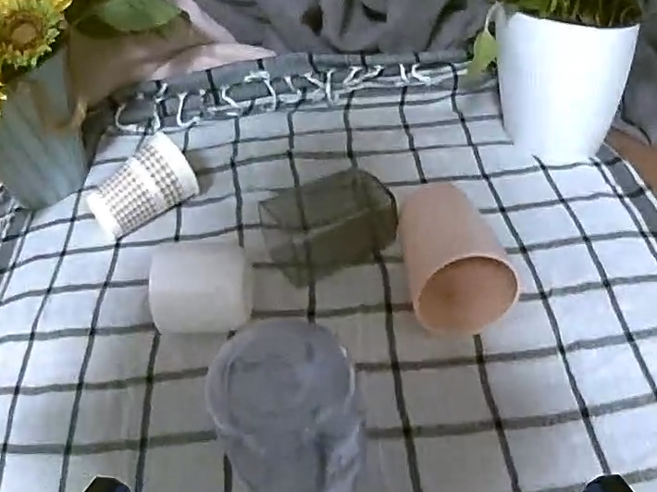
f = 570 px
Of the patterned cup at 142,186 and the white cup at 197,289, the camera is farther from the patterned cup.
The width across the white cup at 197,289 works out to 7.3cm.
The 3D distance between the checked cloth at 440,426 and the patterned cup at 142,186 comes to 33.3cm.
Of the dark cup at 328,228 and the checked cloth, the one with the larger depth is the dark cup.
